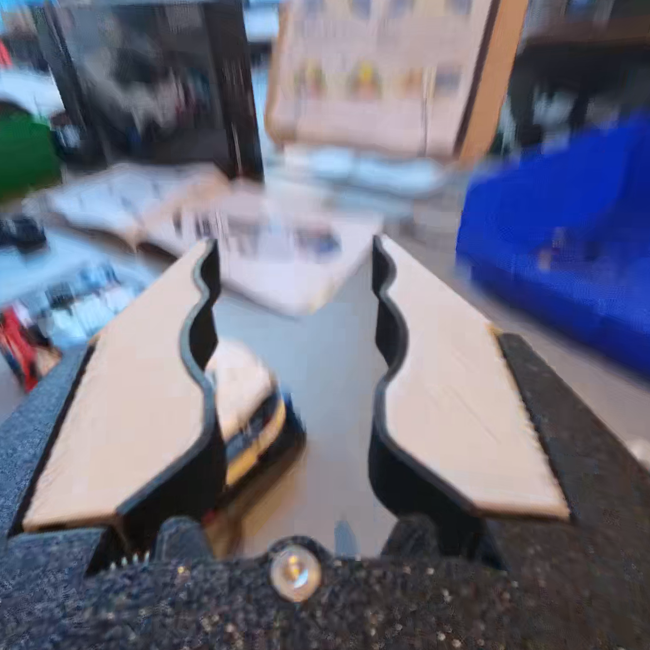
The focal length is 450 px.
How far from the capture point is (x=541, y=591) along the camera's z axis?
58 mm

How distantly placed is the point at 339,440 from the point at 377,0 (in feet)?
1.866

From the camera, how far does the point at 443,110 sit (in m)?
0.550

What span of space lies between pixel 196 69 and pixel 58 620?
68.1 centimetres

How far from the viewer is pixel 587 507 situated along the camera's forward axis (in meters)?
0.068

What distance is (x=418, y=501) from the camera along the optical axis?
7.2cm

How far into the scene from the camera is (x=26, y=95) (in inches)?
41.85

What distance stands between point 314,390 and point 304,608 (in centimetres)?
31.0

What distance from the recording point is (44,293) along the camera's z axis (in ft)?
1.302

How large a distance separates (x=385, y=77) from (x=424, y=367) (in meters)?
0.597

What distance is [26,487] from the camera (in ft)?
0.211

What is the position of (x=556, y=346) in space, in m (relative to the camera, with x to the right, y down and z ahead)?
(0.192, 0.016, 0.389)

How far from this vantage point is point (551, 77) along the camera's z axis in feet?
5.485

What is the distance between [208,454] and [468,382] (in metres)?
0.048

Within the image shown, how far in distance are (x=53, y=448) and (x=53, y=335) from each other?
0.974ft

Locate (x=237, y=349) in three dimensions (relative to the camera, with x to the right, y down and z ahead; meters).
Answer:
(-0.066, 0.017, 0.334)

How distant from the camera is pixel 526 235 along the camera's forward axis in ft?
1.613

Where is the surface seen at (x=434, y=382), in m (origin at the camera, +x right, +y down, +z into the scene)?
(0.020, 0.010, 0.085)
